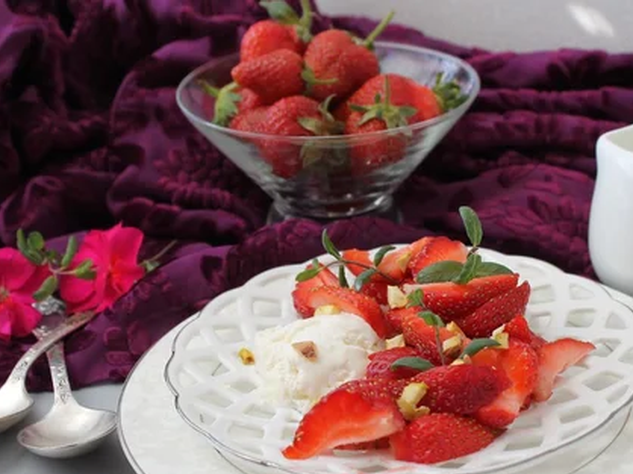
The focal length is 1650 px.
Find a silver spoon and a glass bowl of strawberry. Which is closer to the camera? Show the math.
Silver spoon: pixel (65, 417), depth ~ 65.9 cm
Glass bowl of strawberry: pixel (329, 118), depth ~ 76.5 cm
Depths: 65.9 < 76.5
Closer to the camera: silver spoon
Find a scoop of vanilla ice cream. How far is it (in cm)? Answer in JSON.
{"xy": [317, 367], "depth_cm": 62.8}
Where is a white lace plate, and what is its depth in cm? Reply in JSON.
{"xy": [520, 445], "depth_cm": 60.8}
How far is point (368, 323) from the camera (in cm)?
64.8
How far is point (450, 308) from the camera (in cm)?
63.9
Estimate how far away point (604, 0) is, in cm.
81.6
